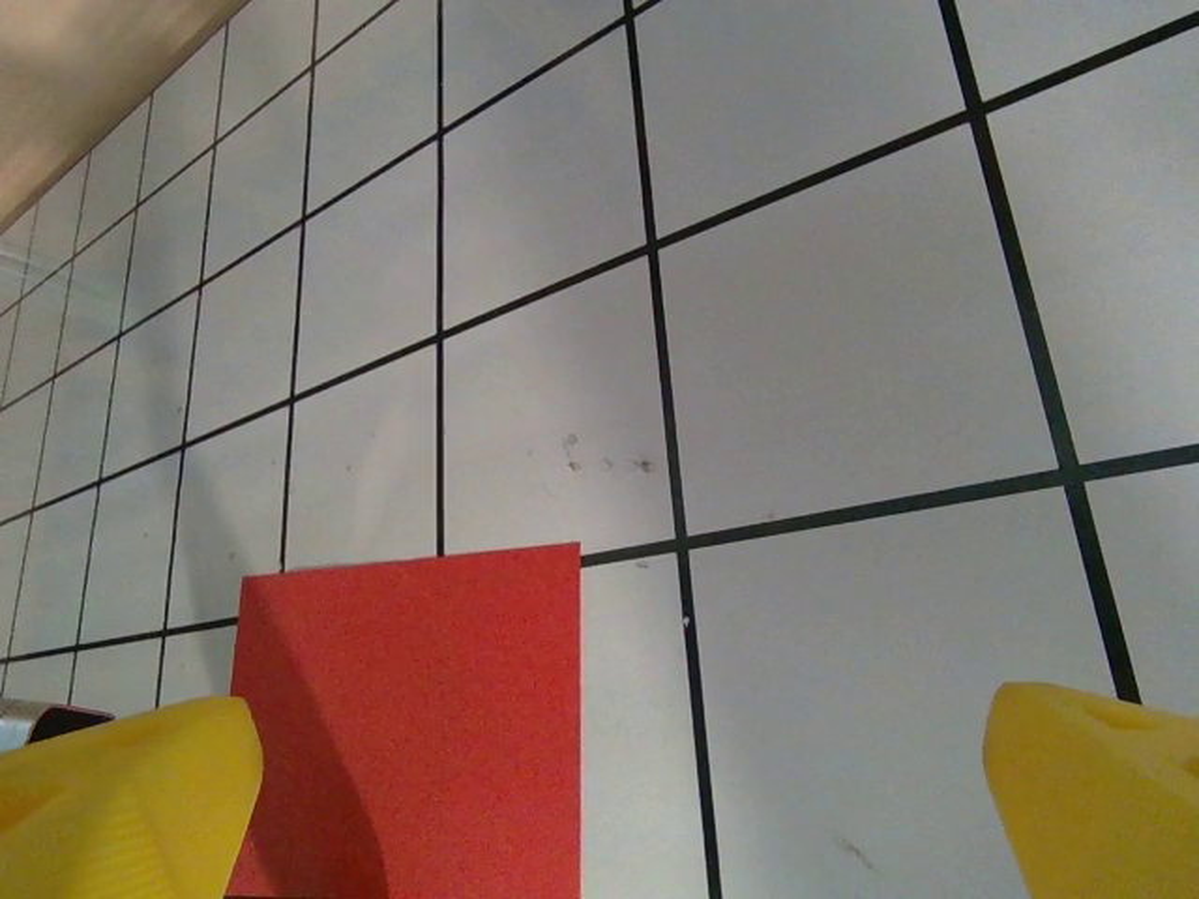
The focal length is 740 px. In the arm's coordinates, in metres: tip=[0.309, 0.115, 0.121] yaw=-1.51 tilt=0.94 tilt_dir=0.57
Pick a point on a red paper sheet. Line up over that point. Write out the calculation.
Red paper sheet: pixel (409, 688)
Spot straight below the gripper: (868, 713)
Offset right in the picture ~ -0.163 m
Offset up in the picture ~ 0.010 m
Picture right, in the arm's axes = (cos(yaw), sin(yaw)) = (cos(-1.51), sin(-1.51)) = (0.061, -0.998)
Picture up, in the arm's axes = (-sin(yaw), cos(yaw)) = (0.998, 0.061)
Move = offset right * picture right + offset up * picture up = -0.163 * (0.061, -0.998) + 0.010 * (0.998, 0.061) = (0.000, 0.163) m
New position = tip + move = (0.309, 0.115) + (0.000, 0.163) = (0.309, 0.278) m
Distance to move = sqrt(0.000**2 + 0.163**2) = 0.163 m
Already lined up (within 0.02 m)? 0.163 >= 0.02, so no
